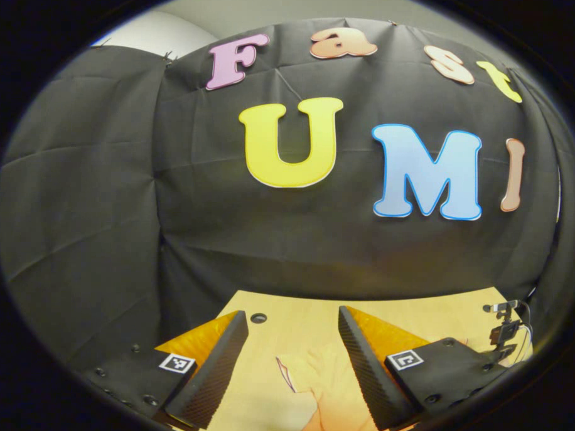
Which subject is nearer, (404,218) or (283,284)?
(404,218)

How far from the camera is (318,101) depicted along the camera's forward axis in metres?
0.551

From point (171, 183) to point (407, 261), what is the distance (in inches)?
37.83

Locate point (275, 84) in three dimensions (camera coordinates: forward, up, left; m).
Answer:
(0.574, 0.534, 0.047)

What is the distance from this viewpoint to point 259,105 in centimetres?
60.2

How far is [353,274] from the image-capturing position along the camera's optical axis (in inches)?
23.79

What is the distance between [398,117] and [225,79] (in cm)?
67.1

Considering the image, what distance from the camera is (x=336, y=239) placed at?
0.611m

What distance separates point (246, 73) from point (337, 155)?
0.535 m

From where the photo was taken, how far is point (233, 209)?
693 millimetres

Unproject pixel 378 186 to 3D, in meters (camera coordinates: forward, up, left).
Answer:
(0.547, 0.099, -0.268)

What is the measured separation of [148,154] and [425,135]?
1099 millimetres

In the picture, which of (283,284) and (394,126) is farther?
(283,284)

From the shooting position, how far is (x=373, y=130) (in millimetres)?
522

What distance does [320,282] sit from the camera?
652mm

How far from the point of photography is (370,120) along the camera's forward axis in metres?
0.523

